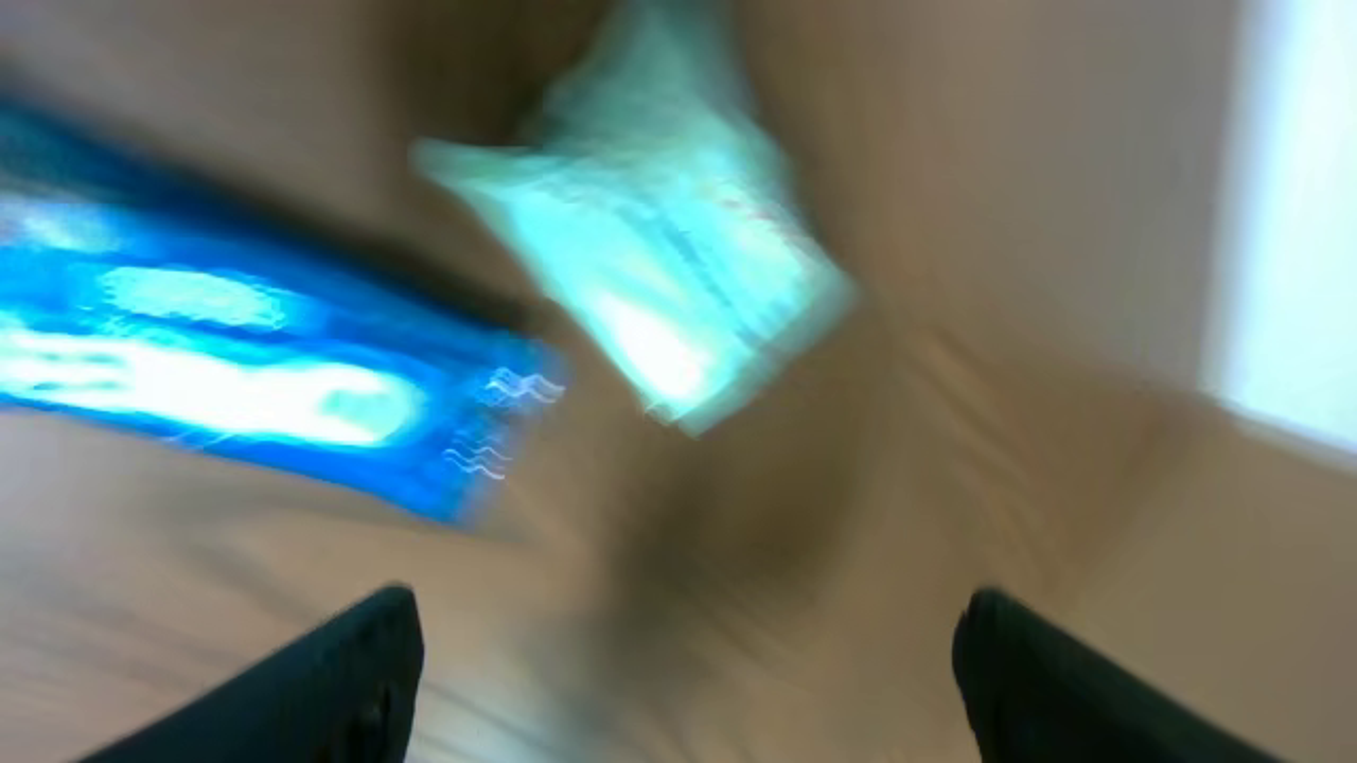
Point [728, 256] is 2.9 cm above the tabletop.
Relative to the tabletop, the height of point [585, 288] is 1.7 cm.
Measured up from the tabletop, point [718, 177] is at 2.8 cm.
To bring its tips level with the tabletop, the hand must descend 12.8 cm.
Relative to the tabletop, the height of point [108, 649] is 0.0 cm.
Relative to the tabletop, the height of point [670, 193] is 2.5 cm.
